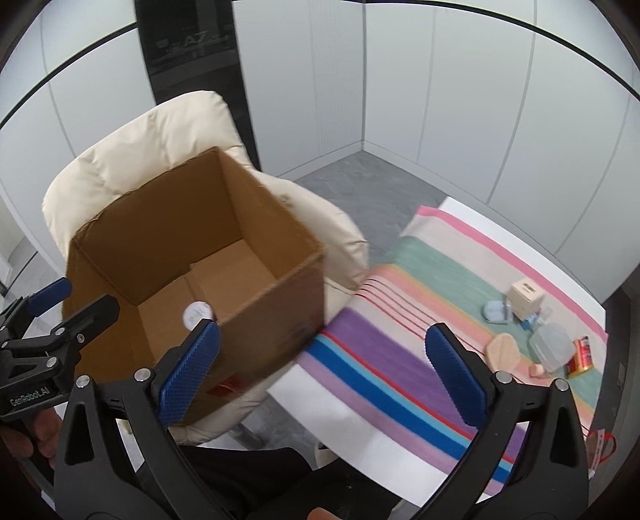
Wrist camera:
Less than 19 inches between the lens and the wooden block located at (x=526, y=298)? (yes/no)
yes
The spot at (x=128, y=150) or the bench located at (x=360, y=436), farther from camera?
spot at (x=128, y=150)
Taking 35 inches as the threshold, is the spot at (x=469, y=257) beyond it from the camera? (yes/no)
no
